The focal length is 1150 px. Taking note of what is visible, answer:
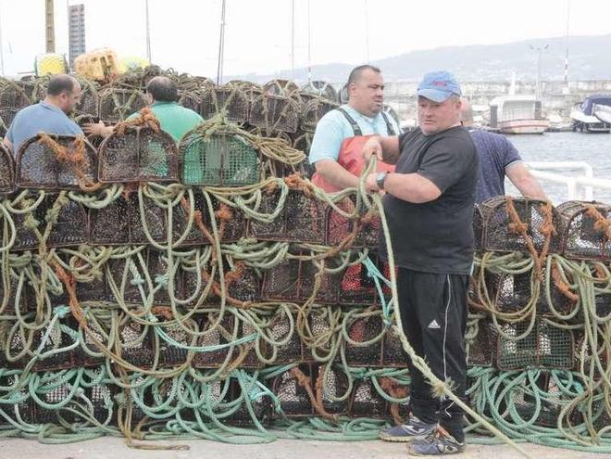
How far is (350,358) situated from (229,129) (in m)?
1.41

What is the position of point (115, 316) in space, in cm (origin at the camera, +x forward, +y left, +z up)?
(611, 101, -46)

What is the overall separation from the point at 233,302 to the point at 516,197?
1612 mm

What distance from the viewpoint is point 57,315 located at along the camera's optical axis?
6079mm

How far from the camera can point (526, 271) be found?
6099 mm

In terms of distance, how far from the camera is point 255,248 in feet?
20.2

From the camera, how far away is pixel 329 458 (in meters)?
5.66

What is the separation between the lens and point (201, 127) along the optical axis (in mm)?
6277

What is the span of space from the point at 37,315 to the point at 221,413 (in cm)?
109

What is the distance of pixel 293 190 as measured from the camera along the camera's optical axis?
6257 millimetres

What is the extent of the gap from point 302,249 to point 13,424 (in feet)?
5.79

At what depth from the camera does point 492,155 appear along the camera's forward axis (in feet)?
24.6

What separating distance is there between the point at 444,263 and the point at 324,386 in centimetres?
107

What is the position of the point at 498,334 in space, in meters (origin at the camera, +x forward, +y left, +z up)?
(6.11, -1.03, -0.56)

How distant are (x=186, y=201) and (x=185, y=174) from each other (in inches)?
6.6

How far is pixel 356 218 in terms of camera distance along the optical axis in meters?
6.09

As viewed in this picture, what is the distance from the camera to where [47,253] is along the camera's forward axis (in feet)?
20.0

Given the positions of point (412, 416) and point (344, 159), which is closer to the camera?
point (412, 416)

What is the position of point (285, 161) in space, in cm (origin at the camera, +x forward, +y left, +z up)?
(670, 12, 39)
